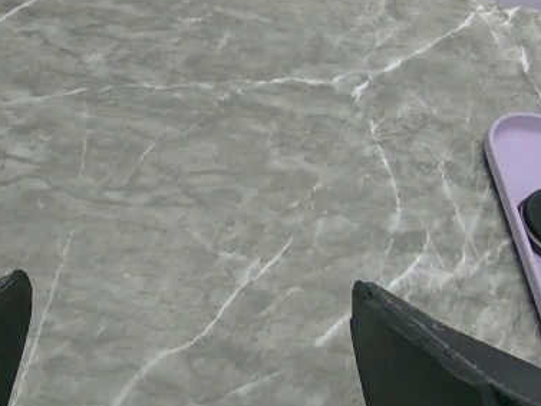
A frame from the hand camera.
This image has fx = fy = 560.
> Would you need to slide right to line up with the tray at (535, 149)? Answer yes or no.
yes
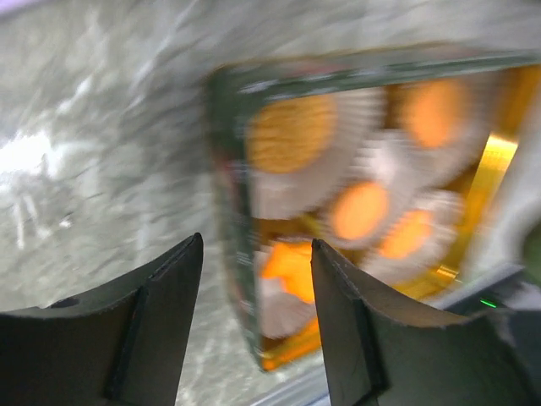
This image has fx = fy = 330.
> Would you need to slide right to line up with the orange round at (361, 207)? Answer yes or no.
yes
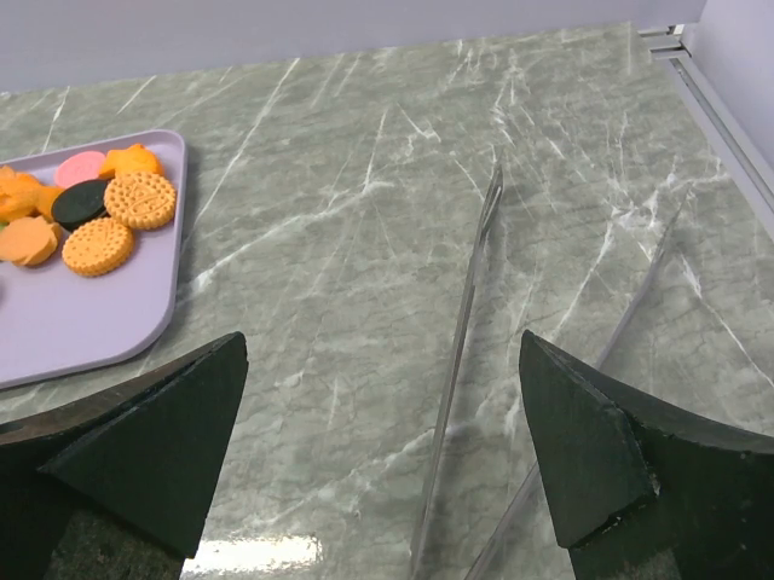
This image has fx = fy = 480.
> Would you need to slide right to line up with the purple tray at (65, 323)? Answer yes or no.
no
